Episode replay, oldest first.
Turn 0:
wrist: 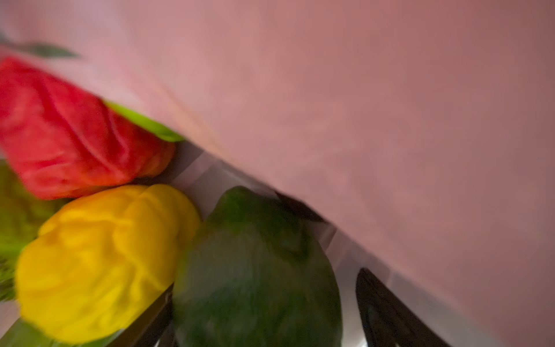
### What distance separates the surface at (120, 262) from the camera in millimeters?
~84 mm

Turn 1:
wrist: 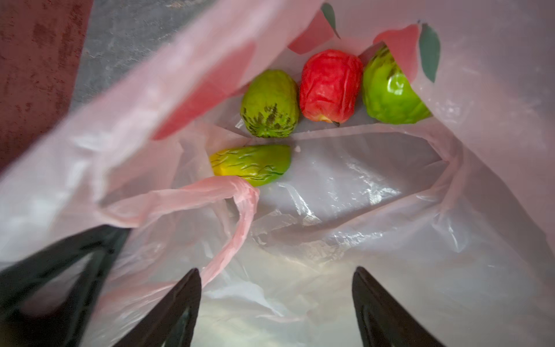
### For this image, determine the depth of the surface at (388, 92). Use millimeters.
~172 mm

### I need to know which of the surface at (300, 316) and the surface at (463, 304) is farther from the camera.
the surface at (300, 316)

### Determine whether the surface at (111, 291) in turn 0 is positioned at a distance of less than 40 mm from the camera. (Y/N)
N

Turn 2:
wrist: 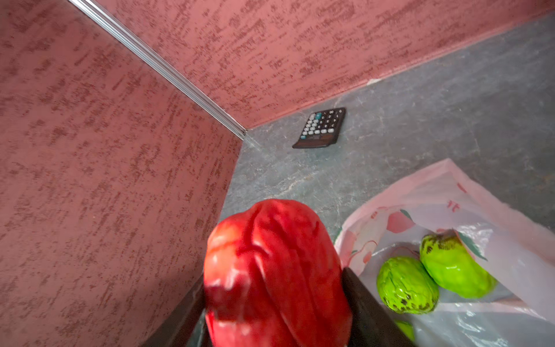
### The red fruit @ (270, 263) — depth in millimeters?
~67 mm

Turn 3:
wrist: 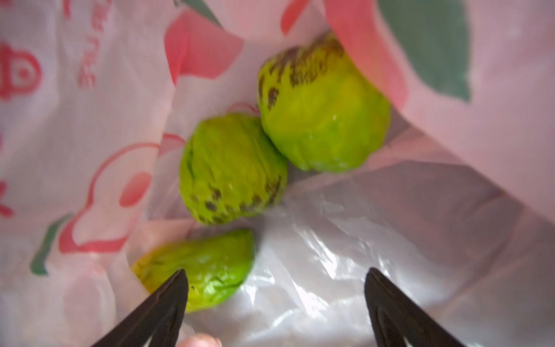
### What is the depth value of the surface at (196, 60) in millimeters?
~200 mm

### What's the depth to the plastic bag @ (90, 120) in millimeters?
~258 mm

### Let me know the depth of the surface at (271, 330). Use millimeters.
~157 mm

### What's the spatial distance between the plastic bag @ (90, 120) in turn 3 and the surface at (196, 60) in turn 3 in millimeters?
~179 mm

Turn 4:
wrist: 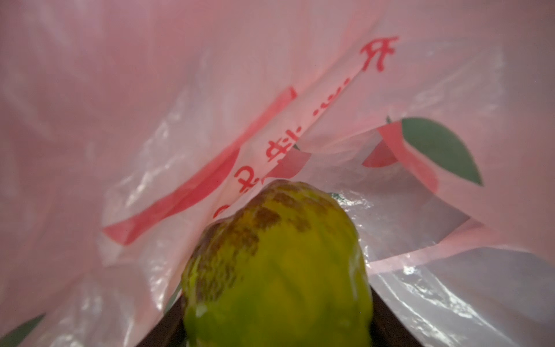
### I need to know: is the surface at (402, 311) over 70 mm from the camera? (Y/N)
Y

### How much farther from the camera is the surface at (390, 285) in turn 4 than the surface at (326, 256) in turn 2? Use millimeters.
85 mm

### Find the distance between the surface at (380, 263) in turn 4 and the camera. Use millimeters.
~167 mm

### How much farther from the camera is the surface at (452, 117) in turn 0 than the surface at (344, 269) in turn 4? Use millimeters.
42 mm

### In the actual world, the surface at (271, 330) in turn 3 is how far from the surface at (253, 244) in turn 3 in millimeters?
~65 mm

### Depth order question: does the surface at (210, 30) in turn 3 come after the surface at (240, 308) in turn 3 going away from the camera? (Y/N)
Y

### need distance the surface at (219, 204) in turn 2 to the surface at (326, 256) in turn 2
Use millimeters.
~769 mm

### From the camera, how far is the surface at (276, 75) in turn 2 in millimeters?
~621 mm

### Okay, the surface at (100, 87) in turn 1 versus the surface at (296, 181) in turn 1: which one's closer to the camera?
the surface at (296, 181) in turn 1

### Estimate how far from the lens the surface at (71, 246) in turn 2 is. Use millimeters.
~474 mm

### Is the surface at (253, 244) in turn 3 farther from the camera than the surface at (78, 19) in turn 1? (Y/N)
N

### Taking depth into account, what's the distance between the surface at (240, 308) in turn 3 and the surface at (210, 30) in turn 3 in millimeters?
~248 mm

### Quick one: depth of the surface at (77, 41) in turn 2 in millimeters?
~529 mm

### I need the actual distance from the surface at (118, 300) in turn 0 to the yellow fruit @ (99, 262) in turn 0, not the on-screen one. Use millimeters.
~18 mm

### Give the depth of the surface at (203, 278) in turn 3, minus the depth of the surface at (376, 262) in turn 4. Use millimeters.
-23 mm

